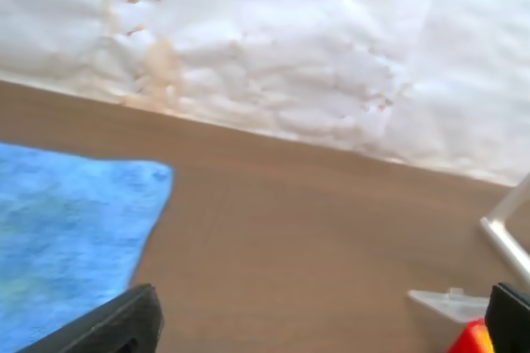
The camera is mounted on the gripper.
For the cloth at [69, 207], what's the left/right correction for the gripper?

It comes to 24.8 centimetres to the left.

Estimate how far from the lens the cloth at [69, 207] is.

Roughly 33.1 centimetres.

